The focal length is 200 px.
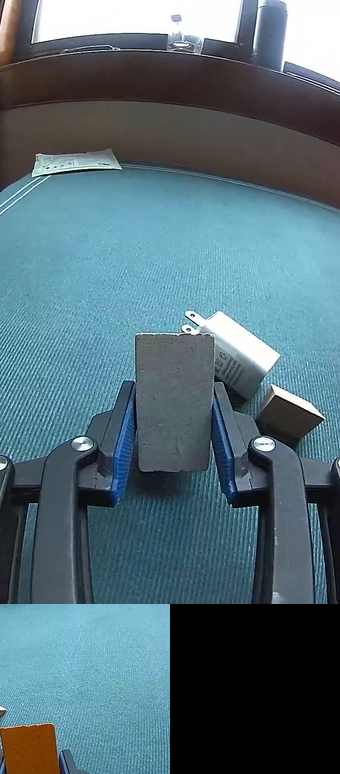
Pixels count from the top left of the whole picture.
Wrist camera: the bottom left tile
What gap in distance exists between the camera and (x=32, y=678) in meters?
0.192

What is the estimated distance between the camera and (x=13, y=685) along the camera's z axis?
18.6 centimetres

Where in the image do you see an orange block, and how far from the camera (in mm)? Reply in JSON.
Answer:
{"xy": [32, 771], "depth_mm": 96}

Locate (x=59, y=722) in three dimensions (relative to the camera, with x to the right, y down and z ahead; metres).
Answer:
(-0.019, 0.026, 0.151)

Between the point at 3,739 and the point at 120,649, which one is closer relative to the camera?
the point at 3,739

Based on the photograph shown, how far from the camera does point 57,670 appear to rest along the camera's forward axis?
196 millimetres

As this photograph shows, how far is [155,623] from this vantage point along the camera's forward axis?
0.827 feet

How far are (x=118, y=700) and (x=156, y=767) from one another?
64mm

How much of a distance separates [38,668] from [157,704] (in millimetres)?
123

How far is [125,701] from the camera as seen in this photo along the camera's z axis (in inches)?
6.34

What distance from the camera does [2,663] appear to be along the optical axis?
8.50 inches

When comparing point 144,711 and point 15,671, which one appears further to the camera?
point 15,671

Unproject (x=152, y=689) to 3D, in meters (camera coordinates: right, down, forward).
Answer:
(0.061, 0.000, 0.168)

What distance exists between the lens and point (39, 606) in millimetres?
334

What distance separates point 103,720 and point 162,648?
120mm

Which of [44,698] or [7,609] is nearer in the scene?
[44,698]

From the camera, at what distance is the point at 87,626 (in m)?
0.257

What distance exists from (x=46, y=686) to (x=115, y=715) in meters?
0.071
